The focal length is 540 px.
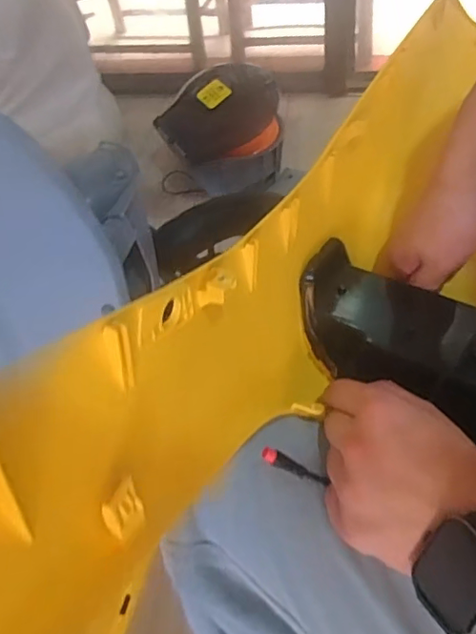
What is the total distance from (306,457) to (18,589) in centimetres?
22.0

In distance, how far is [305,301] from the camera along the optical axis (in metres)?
0.413

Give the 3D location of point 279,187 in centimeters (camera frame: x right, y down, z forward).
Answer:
(10.5, -32.5, 128.4)

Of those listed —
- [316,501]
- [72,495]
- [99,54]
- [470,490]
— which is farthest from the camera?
[99,54]

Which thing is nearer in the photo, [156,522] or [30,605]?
[30,605]

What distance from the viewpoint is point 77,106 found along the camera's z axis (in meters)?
1.270

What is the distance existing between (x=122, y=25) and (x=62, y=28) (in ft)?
2.458

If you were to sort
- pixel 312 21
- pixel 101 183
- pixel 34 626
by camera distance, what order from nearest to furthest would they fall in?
pixel 34 626 → pixel 101 183 → pixel 312 21

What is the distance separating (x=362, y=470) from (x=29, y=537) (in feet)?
0.594

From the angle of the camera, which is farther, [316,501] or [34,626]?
[316,501]

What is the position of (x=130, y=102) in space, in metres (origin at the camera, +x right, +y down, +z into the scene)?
(-0.323, -0.649, 1.548)

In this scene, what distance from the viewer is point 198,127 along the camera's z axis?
115.7cm

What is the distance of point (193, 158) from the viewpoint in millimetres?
1154

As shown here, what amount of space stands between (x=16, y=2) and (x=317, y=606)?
1.129 m

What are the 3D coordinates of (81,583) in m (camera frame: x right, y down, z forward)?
(-0.051, 0.086, 0.211)

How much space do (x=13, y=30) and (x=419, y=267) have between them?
3.407 feet

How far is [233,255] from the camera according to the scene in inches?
12.78

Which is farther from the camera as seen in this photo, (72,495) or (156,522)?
(156,522)

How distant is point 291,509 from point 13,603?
0.663ft

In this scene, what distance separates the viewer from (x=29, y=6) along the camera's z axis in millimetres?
1019

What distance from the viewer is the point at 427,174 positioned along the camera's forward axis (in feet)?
1.573

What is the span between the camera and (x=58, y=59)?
115.6 cm

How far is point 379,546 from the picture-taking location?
1.044 ft
